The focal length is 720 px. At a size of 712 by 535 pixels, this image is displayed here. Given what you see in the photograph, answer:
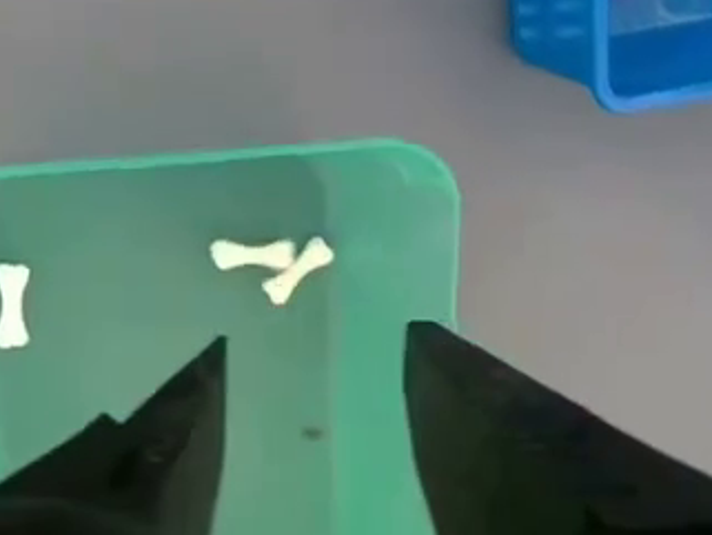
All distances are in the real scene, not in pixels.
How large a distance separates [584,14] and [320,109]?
7.8cm

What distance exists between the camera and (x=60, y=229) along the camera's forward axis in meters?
0.202

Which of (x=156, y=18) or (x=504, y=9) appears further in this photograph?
(x=504, y=9)

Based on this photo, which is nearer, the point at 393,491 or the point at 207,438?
the point at 207,438

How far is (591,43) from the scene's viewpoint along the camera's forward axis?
192 millimetres

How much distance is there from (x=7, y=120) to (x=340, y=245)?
0.109 metres

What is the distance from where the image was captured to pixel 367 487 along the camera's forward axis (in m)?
0.257

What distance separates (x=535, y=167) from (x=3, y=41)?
178 mm

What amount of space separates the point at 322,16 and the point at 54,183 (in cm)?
9.5

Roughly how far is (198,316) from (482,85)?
0.393 feet

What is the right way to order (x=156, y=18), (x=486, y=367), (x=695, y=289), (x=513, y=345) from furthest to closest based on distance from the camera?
(x=695, y=289)
(x=513, y=345)
(x=156, y=18)
(x=486, y=367)

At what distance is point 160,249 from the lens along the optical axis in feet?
0.707

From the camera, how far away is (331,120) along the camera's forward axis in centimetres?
22.7

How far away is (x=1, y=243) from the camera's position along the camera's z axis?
197mm

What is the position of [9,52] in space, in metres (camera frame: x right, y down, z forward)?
(-0.096, -0.060, 0.184)

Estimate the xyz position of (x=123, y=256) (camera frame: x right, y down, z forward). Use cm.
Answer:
(-7.1, -0.3, 21.2)

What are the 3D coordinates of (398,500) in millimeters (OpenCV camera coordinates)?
(12, 74, 237)

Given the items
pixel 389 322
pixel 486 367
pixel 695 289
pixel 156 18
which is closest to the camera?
pixel 486 367

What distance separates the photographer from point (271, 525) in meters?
0.258

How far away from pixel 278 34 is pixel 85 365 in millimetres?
118

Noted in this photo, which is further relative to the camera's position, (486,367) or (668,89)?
(668,89)

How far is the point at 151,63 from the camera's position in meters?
0.200

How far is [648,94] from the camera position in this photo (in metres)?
0.196
